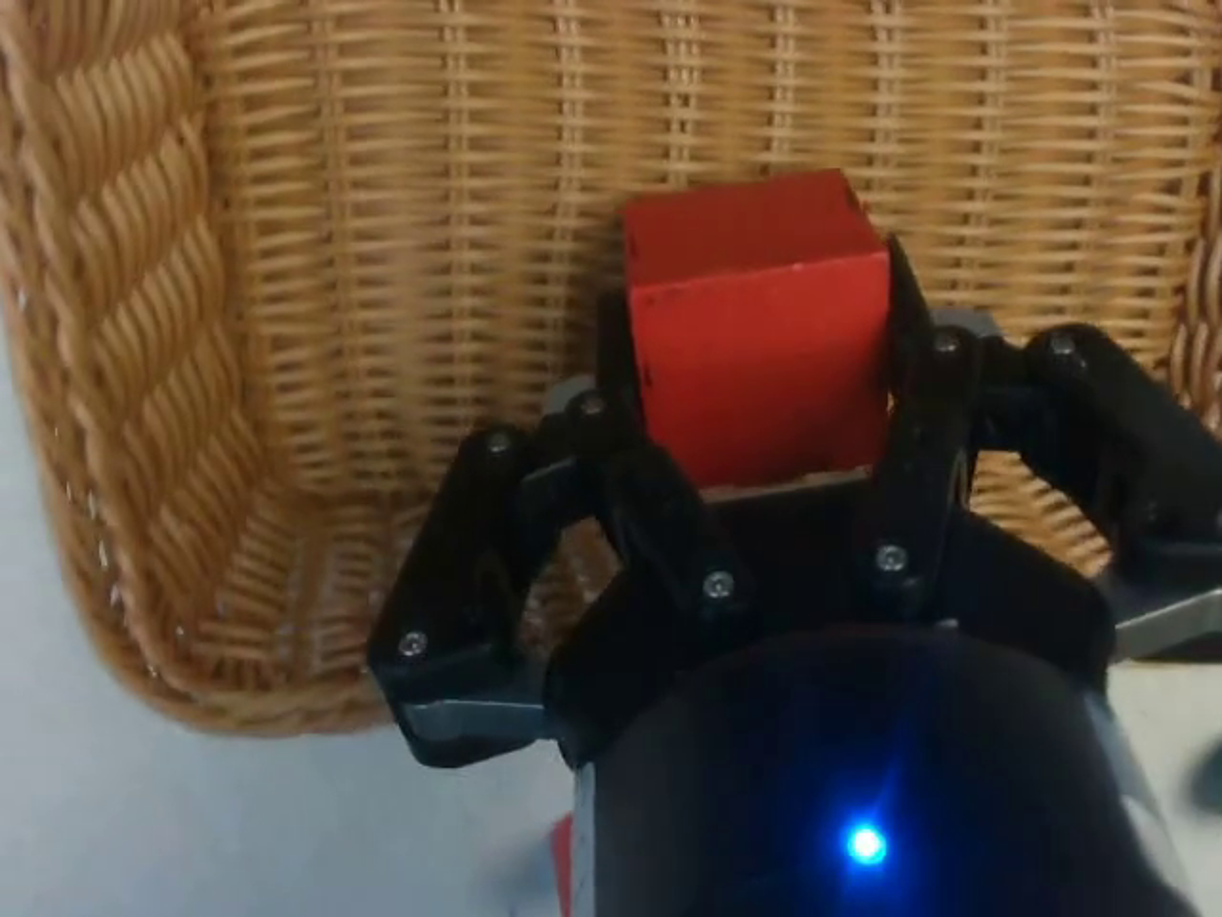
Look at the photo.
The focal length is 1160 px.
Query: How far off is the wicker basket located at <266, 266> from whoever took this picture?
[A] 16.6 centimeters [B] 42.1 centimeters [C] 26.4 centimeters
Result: C
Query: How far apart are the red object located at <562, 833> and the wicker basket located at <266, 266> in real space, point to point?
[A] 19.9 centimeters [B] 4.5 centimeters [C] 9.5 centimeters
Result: A
